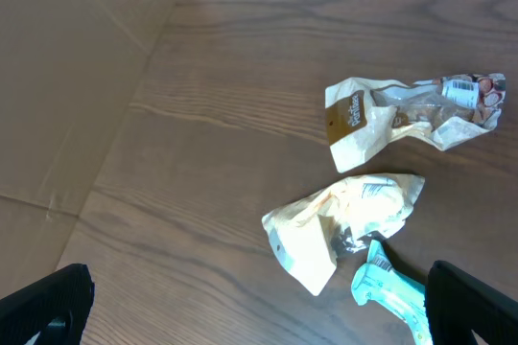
How much more must the gripper move forward for its fingers to be level with the cream packet seen at 442,110?
a: 45.0cm
b: 30.2cm
c: 20.3cm
Answer:
b
For alignment with the cream packet seen at 442,110, would you move the gripper left or right?
a: left
b: right
Answer:
b
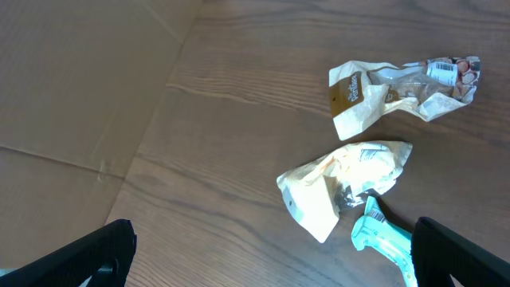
How much more must the gripper move forward for its fingers to be level with the cream packet seen at 425,88?
a: 112.4cm
b: 58.3cm
c: 30.2cm
d: 15.7cm
Answer:
c
For alignment with the cream packet seen at 425,88, would you move the gripper left or right?
a: left
b: right
Answer:
b
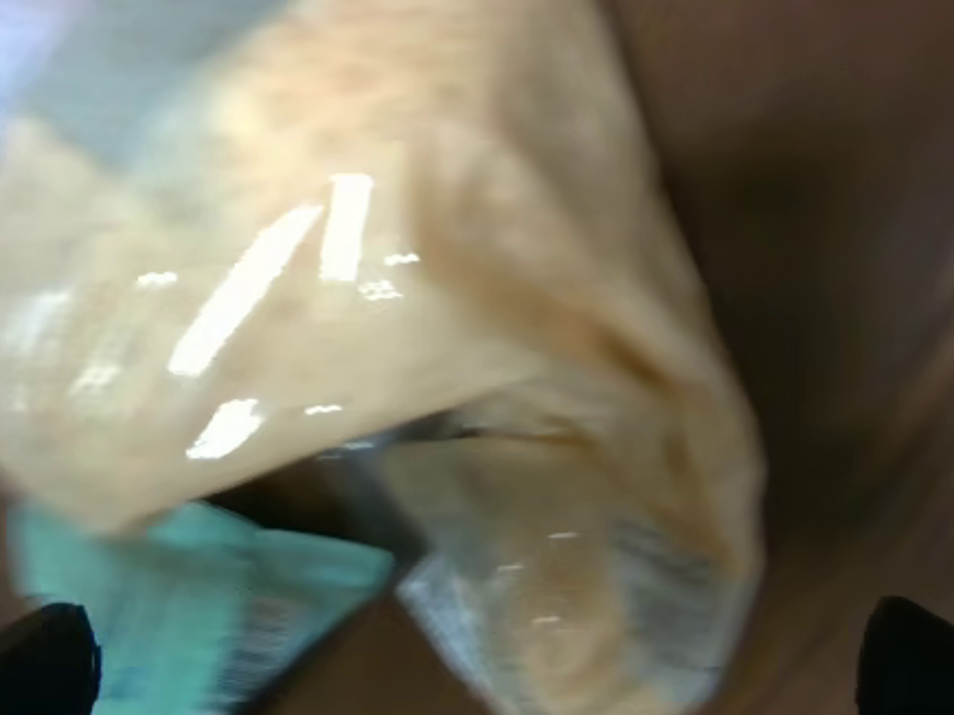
How much more must the gripper move forward for its fingers to be level with the teal packet seen at 211,595?
a: 1.8cm
b: 2.7cm
c: 4.1cm
Answer:
c
For alignment with the teal packet seen at 211,595, would you move the gripper left or right?
a: right
b: left
Answer:
b
